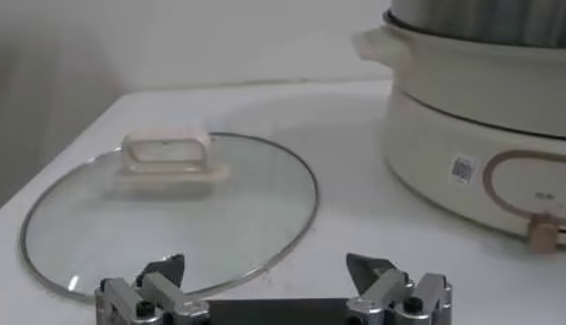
Operator: Quick one: depth of the surface at <451, 253>?
Robot: Approx. 12.7 inches
Operator: what's the real distance the surface at <533, 282> to the surface at <198, 32>
Robot: Approx. 22.9 inches
Operator: What's the length of the vector from the surface at <228, 98> to the surface at <172, 179>?
Robot: Approx. 12.0 inches
Operator: I need the depth offset of the surface at <198, 32> relative to the surface at <451, 190>, please.
Robot: Approx. 13.2 inches
Operator: How far away from the viewer does the surface at <533, 282> sit?
Robot: Approx. 11.6 inches
Operator: Quick sanity check: the surface at <228, 98> more than 12 inches out from the camera? Reply YES or NO.
Robot: YES
Operator: Compared with the surface at <49, 1>, is the surface at <172, 179> closer to the camera? Reply YES or NO.
Robot: YES
